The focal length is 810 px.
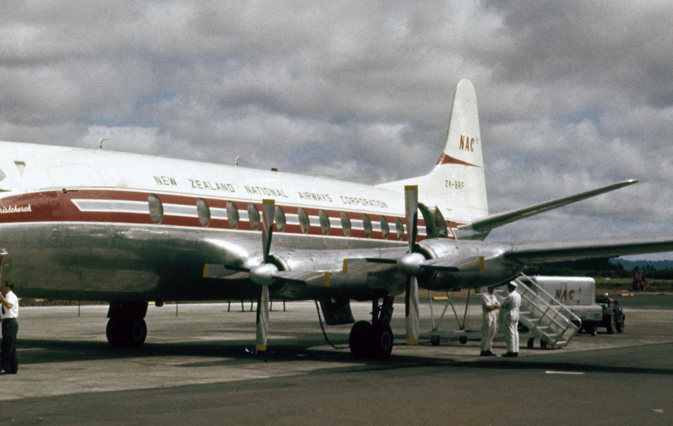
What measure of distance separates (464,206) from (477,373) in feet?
43.8

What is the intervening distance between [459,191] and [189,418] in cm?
1957

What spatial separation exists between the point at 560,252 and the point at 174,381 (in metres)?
8.39

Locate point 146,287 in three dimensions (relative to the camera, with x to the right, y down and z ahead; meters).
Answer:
(-4.20, 1.65, 17.57)

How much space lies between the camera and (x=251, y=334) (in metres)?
27.2

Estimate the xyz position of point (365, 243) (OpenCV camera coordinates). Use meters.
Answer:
(0.79, 0.84, 22.21)

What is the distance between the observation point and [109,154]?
17450 mm

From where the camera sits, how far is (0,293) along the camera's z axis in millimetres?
14605

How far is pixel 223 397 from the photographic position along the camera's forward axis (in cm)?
1178

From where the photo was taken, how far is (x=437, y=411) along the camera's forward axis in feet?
34.7

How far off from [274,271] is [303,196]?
4197 millimetres

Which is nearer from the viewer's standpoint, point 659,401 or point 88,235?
point 659,401

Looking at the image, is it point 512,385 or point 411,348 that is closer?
point 512,385

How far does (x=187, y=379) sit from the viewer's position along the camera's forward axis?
14.2 meters

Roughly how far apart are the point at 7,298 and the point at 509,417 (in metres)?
9.31

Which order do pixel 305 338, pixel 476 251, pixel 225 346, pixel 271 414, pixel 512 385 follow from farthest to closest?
pixel 305 338
pixel 225 346
pixel 476 251
pixel 512 385
pixel 271 414

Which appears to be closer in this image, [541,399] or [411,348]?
[541,399]

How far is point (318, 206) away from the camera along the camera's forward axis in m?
21.2

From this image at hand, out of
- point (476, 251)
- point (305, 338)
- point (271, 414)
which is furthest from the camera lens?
point (305, 338)

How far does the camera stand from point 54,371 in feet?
49.3

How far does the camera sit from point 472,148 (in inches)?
1134

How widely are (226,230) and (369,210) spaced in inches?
217

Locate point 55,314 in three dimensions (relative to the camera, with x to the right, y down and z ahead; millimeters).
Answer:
(-13763, 4962, 38689)
